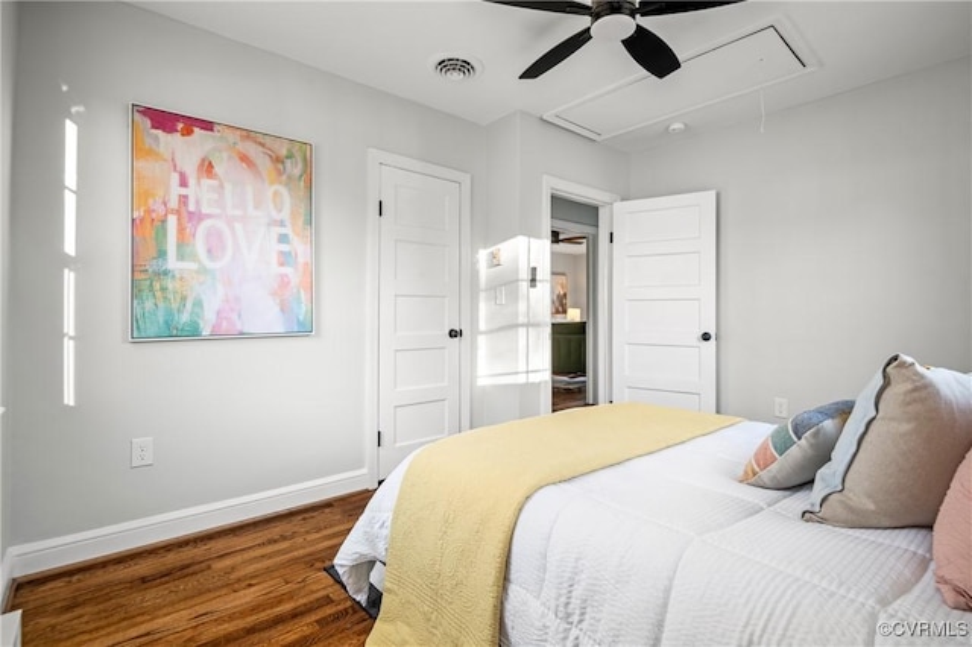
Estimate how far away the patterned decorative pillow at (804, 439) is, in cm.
131.2
